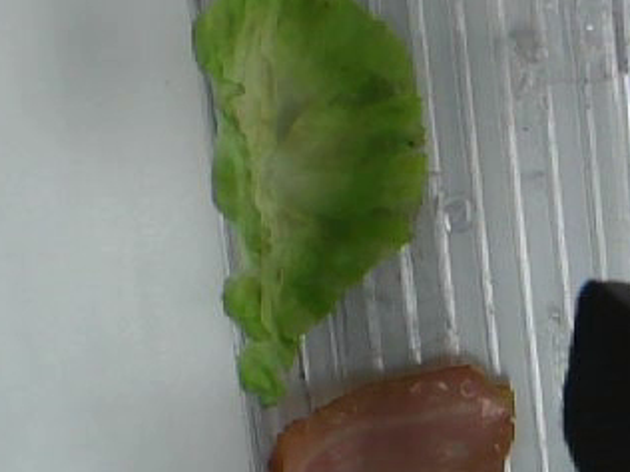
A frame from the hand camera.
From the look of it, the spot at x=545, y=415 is 31 centimeters from the camera.
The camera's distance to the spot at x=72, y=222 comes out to 28 centimeters.
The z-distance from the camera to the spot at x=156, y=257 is 28 centimeters.
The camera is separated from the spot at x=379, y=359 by 30 centimeters.
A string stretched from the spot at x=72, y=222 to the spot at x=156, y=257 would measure 3 centimeters.
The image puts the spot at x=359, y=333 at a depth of 30 centimeters.
